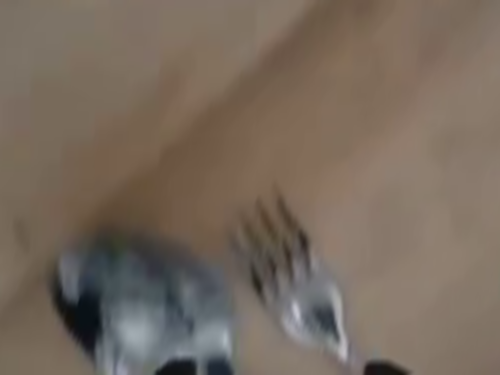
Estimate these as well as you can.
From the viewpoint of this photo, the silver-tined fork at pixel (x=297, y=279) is 198 mm away.
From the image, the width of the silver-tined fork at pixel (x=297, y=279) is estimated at 21 mm.
